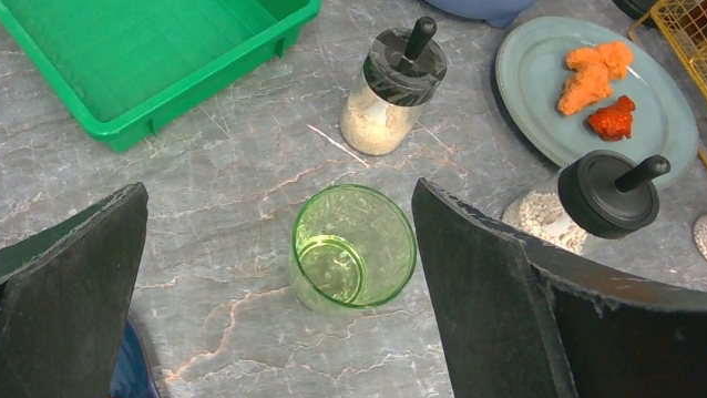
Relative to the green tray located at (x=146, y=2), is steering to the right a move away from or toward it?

away from

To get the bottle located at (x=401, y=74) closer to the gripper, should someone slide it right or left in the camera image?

left

